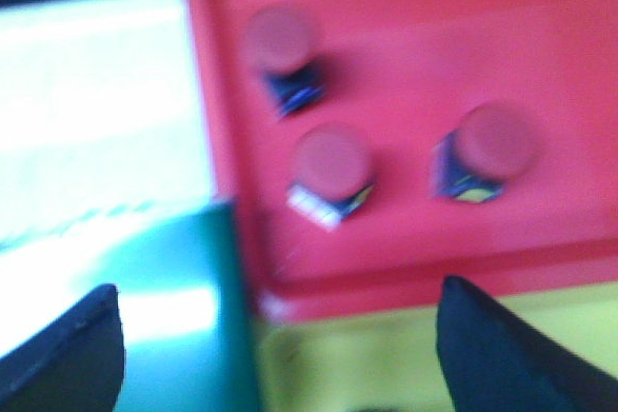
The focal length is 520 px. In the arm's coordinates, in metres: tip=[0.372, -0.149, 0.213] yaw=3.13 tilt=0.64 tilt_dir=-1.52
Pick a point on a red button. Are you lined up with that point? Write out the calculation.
Red button: pixel (497, 145)
Going straight down, the gripper lands at: (305, 324)
Offset right in the image ≈ 0.093 m
Offset up in the image ≈ 0.078 m
Image right, in the arm's axes = (cos(yaw), sin(yaw)) = (cos(3.13), sin(3.13)) = (-1.000, 0.012)
Image up, in the arm's axes = (-sin(yaw), cos(yaw)) = (-0.012, -1.000)
Move = offset right × image right + offset up × image up = 0.093 × (-1.000, 0.012) + 0.078 × (-0.012, -1.000) = (-0.094, -0.077) m
New position = tip + move = (0.372, -0.149) + (-0.094, -0.077) = (0.278, -0.226) m
Length of the move = √((-0.094)² + (-0.077)²) = 0.122 m
Lined up (within 0.02 m)? 0.122 ≥ 0.02, so no
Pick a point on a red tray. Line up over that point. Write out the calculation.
Red tray: pixel (441, 30)
Going straight down, the gripper lands at: (305, 324)
Offset right in the image ≈ 0.095 m
Offset up in the image ≈ 0.182 m
Image right, in the arm's axes = (cos(yaw), sin(yaw)) = (cos(3.13), sin(3.13)) = (-1.000, 0.012)
Image up, in the arm's axes = (-sin(yaw), cos(yaw)) = (-0.012, -1.000)
Move = offset right × image right + offset up × image up = 0.095 × (-1.000, 0.012) + 0.182 × (-0.012, -1.000) = (-0.097, -0.181) m
New position = tip + move = (0.372, -0.149) + (-0.097, -0.181) = (0.275, -0.330) m
Length of the move = √((-0.097)² + (-0.181)²) = 0.205 m
Already lined up (within 0.02 m)? 0.205 ≥ 0.02, so no
